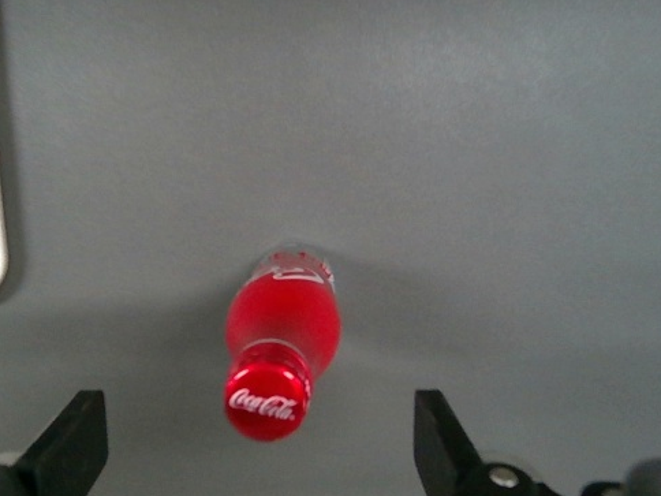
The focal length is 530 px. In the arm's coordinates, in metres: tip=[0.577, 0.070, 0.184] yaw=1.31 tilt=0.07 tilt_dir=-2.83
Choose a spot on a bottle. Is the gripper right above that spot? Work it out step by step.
Bottle: pixel (283, 320)
Going straight down, the gripper lands at: (255, 396)
Gap right in the image ~ 0.006 m
Gap up in the image ~ 0.011 m
Image right, in the arm's axes = (cos(yaw), sin(yaw)) = (cos(1.31), sin(1.31)) = (0.258, 0.966)
Image up, in the arm's axes = (-sin(yaw), cos(yaw)) = (-0.966, 0.258)
Move = gap right * image right + gap up * image up = 0.006 * (0.258, 0.966) + 0.011 * (-0.966, 0.258) = (-0.009, 0.009) m
Target = tip + move = (0.577, 0.070) + (-0.009, 0.009) = (0.568, 0.079) m
Length of the move = sqrt((-0.009)**2 + 0.009**2) = 0.013 m
Lined up (within 0.02 m)? 0.013 < 0.02, so yes
